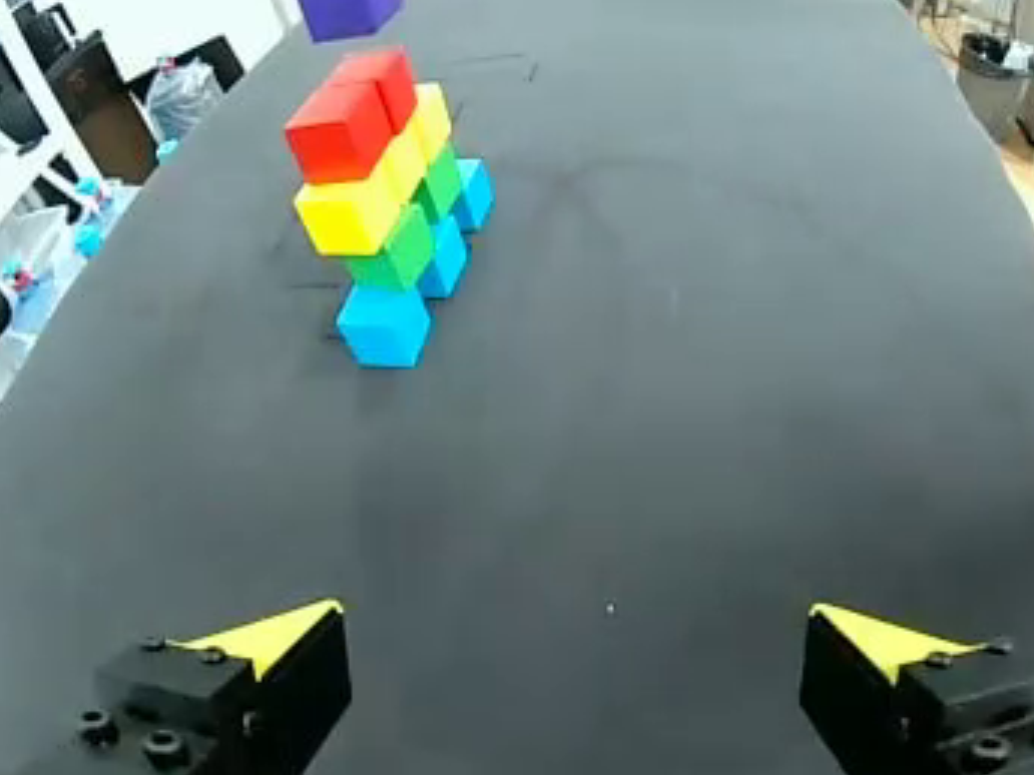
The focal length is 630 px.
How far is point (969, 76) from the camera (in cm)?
146.3
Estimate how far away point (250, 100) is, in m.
0.515
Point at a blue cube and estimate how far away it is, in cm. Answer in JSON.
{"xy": [380, 322], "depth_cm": 27.0}
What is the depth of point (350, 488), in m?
0.258
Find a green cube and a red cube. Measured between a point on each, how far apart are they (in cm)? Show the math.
Green cube: at (401, 262), depth ≈ 26.9 cm
Red cube: at (341, 130), depth ≈ 21.7 cm
Gap in the image plane ≈ 4.5 cm
Depth gap = 26.9 - 21.7 = 5.2 cm
Distance = √(gap in the image plane² + depth gap²) = √(4.5² + 5.2²) = 6.9 cm
